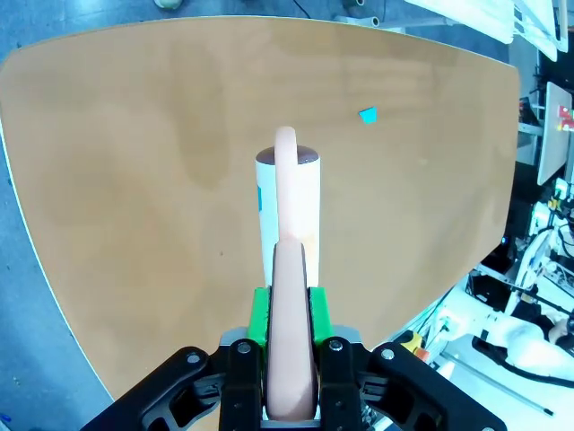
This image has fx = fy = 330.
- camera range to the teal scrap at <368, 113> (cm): 42.3
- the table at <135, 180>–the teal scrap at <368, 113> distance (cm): 31.0
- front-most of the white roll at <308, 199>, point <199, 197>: white roll at <308, 199>
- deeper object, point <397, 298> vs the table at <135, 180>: point <397, 298>
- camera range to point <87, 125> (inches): 9.4
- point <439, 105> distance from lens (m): 0.520
